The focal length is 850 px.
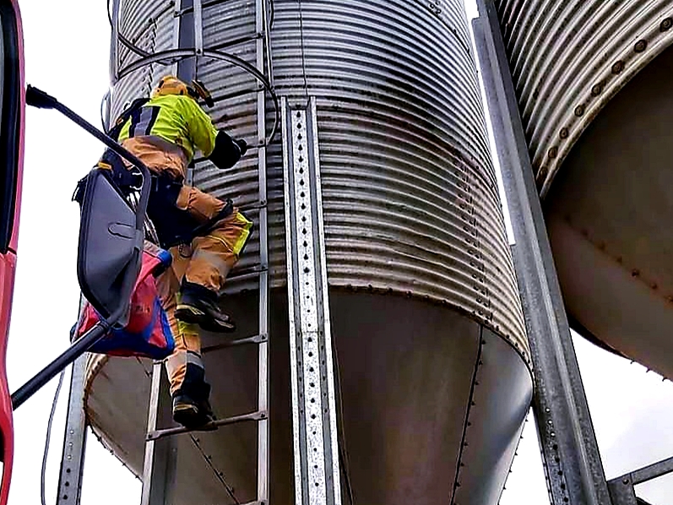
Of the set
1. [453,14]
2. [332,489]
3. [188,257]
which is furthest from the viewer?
[453,14]

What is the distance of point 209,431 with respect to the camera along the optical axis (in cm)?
398

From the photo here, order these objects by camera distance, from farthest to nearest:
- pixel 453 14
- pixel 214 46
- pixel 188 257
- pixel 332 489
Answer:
pixel 453 14 > pixel 214 46 > pixel 188 257 > pixel 332 489

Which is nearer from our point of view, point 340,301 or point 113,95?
point 340,301

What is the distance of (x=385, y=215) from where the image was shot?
4.23 meters

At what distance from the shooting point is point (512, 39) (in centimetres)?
414

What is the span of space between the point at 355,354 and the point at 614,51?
5.74ft

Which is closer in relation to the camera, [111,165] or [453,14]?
[111,165]

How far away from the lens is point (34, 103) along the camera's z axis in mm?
1850

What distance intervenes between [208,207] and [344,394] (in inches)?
42.9

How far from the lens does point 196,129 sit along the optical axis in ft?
12.8

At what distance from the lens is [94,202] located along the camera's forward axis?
154 cm

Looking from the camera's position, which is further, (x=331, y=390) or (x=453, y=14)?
(x=453, y=14)

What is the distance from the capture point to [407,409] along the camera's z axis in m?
4.13

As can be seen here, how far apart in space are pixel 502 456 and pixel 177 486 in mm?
1863

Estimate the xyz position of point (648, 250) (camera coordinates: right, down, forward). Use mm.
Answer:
(1289, -9, 3507)

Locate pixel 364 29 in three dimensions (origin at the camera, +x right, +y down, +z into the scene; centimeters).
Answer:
(16, -127, 480)

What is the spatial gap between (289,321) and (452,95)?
79.3 inches

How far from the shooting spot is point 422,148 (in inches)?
180

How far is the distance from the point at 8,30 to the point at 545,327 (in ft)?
7.71

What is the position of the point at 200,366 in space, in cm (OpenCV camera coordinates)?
(-57, 48, 353)

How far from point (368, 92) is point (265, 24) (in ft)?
2.16

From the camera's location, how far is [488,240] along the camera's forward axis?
15.8 ft
